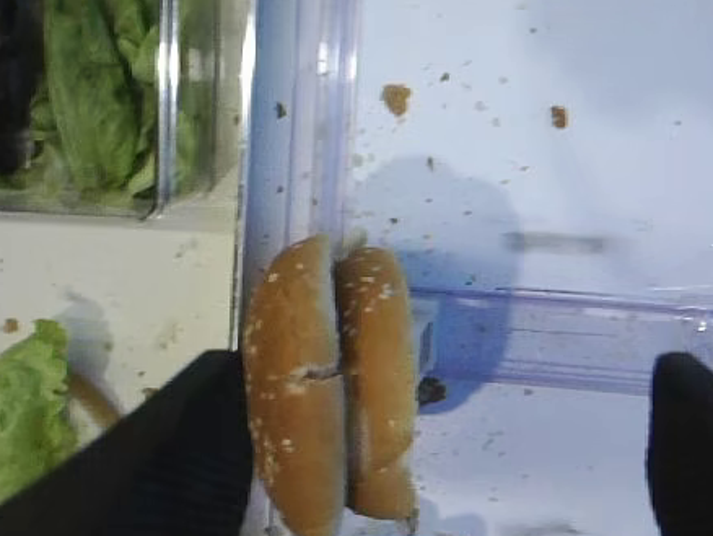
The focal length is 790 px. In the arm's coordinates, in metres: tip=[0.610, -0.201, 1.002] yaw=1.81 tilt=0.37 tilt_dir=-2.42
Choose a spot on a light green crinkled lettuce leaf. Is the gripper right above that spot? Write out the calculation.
Light green crinkled lettuce leaf: at (17, 434)
Where the gripper would land: (531, 253)
Gap right in the picture ≈ -0.185 m
Gap up in the picture ≈ -0.066 m
Picture right, in the arm's axes = (cos(yaw), sin(yaw)) = (cos(1.81), sin(1.81)) = (-0.237, 0.972)
Picture up, in the arm's axes = (-sin(yaw), cos(yaw)) = (-0.972, -0.237)
Move = gap right × picture right + gap up × picture up = -0.185 × (-0.237, 0.972) + (-0.066) × (-0.972, -0.237) = (0.108, -0.164) m
New position = tip + move = (0.610, -0.201) + (0.108, -0.164) = (0.718, -0.365) m
Distance to move = √(0.108² + (-0.164)²) = 0.196 m
Lined up (within 0.02 m)? 0.196 ≥ 0.02, so no
